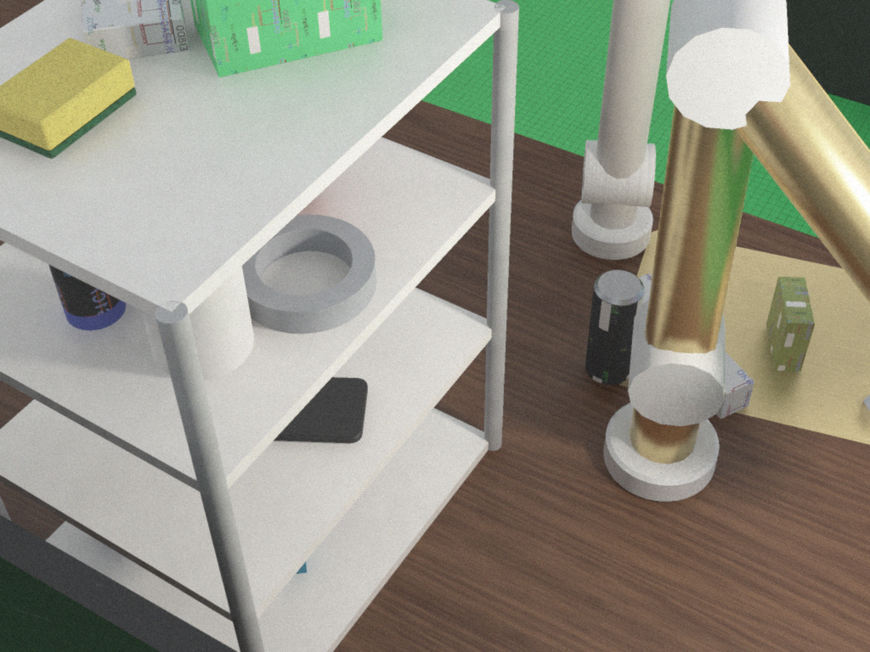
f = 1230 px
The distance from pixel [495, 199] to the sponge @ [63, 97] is 39.3 cm.
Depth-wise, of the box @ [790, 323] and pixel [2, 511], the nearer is pixel [2, 511].
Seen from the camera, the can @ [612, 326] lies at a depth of 130.5 cm.
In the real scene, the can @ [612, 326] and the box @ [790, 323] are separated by 19.8 cm, point to point.
